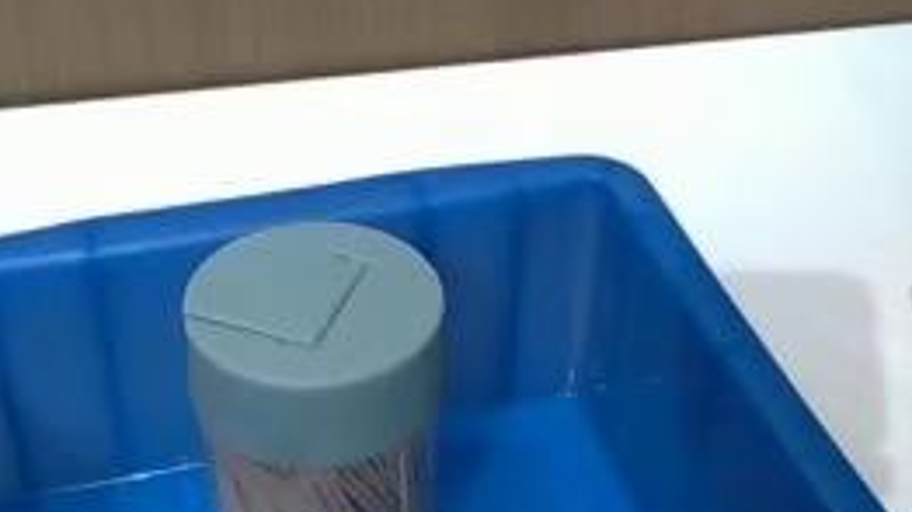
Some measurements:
To fit around the pale blue lid @ 311,318, the fingers should spread 4.4 cm.
Of the blue box and the pale blue lid @ 311,318, the camera is farther from the blue box.
Going straight from the blue box @ 642,489 to the pale blue lid @ 311,318 covers 10.9 cm.
